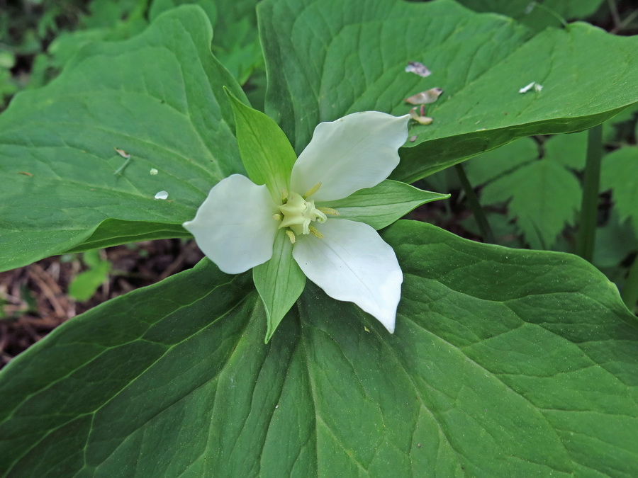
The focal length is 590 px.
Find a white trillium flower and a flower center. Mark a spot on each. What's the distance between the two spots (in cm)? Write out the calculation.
White trillium flower: pixel (311, 224), depth ≈ 15.8 cm
Flower center: pixel (299, 214), depth ≈ 15.1 cm
Difference in the image plane ≈ 0.4 cm
Depth difference = 15.8 - 15.1 = 0.7 cm
Distance = √(difference in the image plane² + depth difference²) = √(0.4² + 0.7²) = 0.8 cm
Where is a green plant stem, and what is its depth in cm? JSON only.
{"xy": [590, 194], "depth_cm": 20.3}
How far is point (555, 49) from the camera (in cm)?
18.4
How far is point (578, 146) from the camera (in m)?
0.255
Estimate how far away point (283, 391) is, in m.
0.156
